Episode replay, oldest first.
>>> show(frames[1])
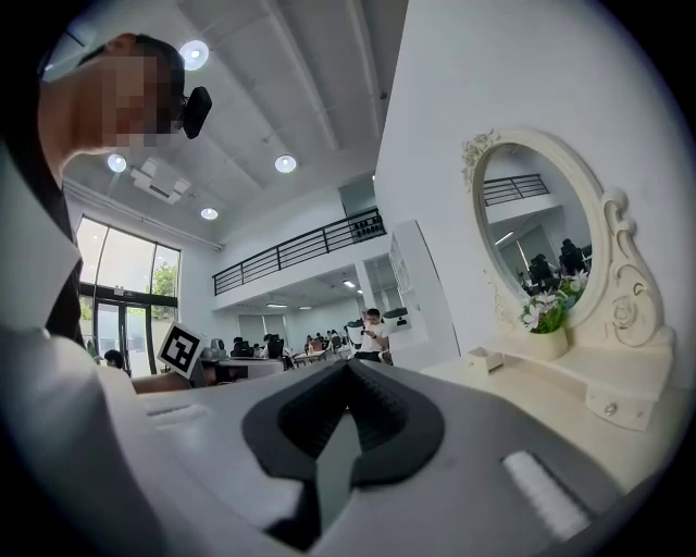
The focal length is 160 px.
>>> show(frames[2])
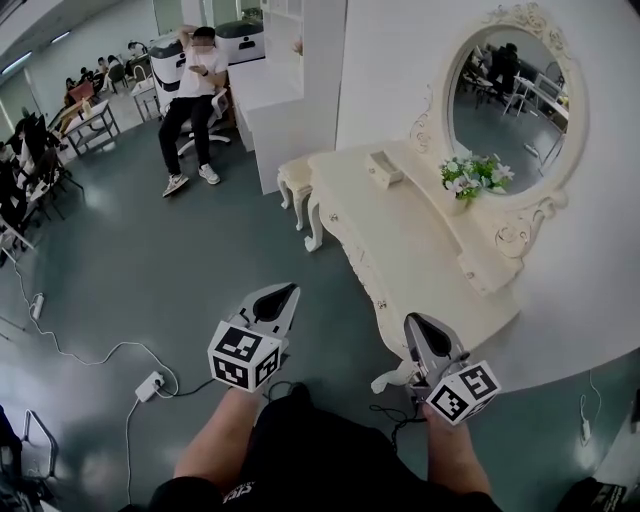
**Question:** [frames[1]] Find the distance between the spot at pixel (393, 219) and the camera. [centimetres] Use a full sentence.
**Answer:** The distance between the camera and the spot at pixel (393, 219) comes out to 268 centimeters.

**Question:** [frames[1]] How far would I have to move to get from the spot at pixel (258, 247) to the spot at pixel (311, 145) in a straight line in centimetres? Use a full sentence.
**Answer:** The distance of the spot at pixel (258, 247) from the spot at pixel (311, 145) is about 353 centimeters.

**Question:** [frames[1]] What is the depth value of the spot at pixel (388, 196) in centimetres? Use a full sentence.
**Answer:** Relative to the camera, the spot at pixel (388, 196) sits at a depth of 236 centimeters.

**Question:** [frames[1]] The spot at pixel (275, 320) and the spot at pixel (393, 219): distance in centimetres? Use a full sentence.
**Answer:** The segment joining the spot at pixel (275, 320) and the spot at pixel (393, 219) has a length of 583 centimeters.

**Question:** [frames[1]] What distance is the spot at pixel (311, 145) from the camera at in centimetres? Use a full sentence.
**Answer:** Looking through the camera, the spot at pixel (311, 145) is about 392 centimeters away.

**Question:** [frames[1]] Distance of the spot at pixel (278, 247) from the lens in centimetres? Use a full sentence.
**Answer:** As far as I can tell, the spot at pixel (278, 247) is 469 centimeters from the camera.

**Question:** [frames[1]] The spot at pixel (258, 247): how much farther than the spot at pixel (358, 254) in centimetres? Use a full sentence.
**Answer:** The spot at pixel (258, 247) is farther from the camera than the spot at pixel (358, 254) by 87 centimeters.

